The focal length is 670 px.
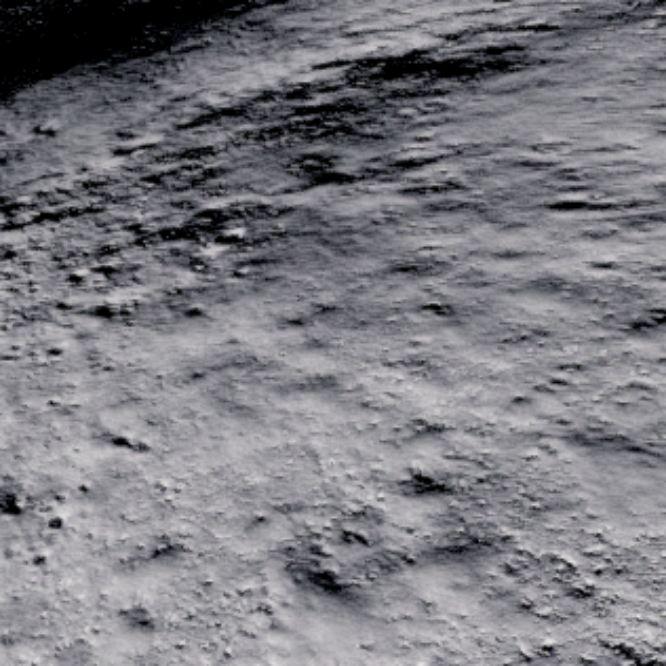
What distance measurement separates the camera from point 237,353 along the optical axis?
13005mm

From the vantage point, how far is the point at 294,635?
770 centimetres

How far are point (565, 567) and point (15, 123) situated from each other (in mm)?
34731

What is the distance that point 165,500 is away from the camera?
10.1m

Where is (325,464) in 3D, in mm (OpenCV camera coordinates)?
(-147, 1974, 9934)

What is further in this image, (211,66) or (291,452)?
(211,66)

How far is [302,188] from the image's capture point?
18355 millimetres

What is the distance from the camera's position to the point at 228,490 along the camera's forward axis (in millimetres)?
9968

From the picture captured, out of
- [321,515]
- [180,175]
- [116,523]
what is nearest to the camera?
[321,515]

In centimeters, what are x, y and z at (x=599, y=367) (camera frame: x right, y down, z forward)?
(385, 54, 1023)

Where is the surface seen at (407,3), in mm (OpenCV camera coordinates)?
(2860, -13200, 28243)

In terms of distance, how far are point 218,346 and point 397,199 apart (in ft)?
19.4

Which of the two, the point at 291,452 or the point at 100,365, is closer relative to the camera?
the point at 291,452

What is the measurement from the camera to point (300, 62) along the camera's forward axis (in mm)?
27001

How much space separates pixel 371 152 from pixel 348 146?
41.8 inches

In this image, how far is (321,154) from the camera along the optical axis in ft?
64.8

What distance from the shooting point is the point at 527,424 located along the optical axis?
9.64 m

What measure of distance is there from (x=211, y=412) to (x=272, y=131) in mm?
13332

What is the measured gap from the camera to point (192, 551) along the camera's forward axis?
913cm

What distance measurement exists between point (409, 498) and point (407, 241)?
23.0ft

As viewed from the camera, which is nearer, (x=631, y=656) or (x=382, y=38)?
(x=631, y=656)

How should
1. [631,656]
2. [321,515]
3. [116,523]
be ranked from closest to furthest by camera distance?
[631,656], [321,515], [116,523]

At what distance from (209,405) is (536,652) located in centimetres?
679
